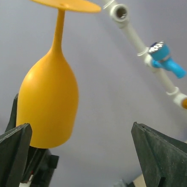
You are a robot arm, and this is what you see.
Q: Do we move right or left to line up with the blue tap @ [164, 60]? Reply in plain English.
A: Relative to my fingers, the blue tap @ [164, 60] is on my right.
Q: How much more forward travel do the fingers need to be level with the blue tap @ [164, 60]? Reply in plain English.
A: The remaining forward travel before the fingers are even with the blue tap @ [164, 60] is 0.221 m.
